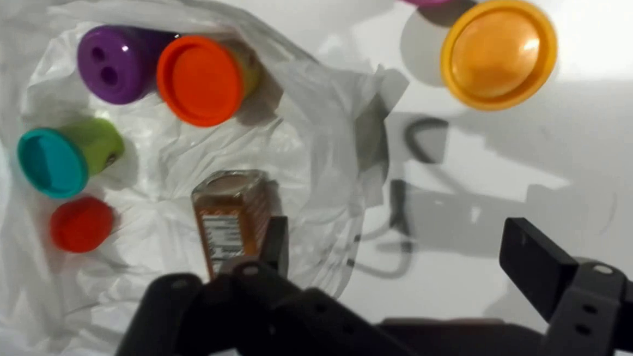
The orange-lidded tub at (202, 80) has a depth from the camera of 23.1 cm.
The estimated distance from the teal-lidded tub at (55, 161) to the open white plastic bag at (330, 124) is 19.9 cm.
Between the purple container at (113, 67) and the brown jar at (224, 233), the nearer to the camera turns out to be the purple container.
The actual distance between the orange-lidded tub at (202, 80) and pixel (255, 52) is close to 3.7 cm.
